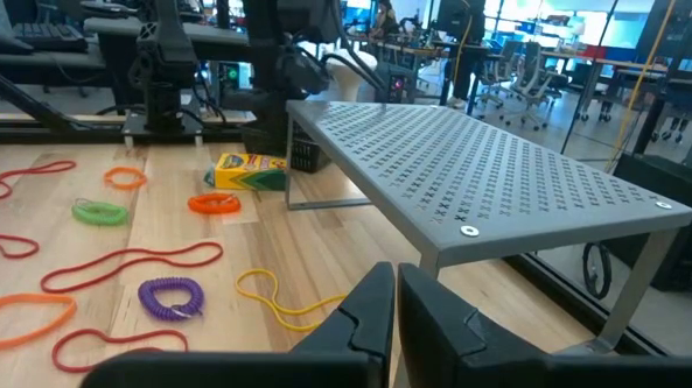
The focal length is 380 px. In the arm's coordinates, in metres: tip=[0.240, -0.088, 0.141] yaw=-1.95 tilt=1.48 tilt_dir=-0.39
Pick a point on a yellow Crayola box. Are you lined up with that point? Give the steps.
Yellow Crayola box: at (246, 170)
Spot straight below the gripper: below the picture
Gap right in the picture ≈ -0.158 m
Gap up in the picture ≈ 0.401 m
Picture right, in the arm's axes = (cos(yaw), sin(yaw)) = (cos(-1.95), sin(-1.95)) = (-0.370, -0.929)
Picture up, in the arm's axes = (-sin(yaw), cos(yaw)) = (0.929, -0.370)
Move = gap right × picture right + gap up × picture up = -0.158 × (-0.370, -0.929) + 0.401 × (0.929, -0.370) = (0.431, -0.002) m
New position = tip + move = (0.240, -0.088) + (0.431, -0.002) = (0.671, -0.090) m
Length of the move = √(0.431² + (-0.002)²) = 0.431 m
Lined up (within 0.02 m)? 0.431 ≥ 0.02, so no
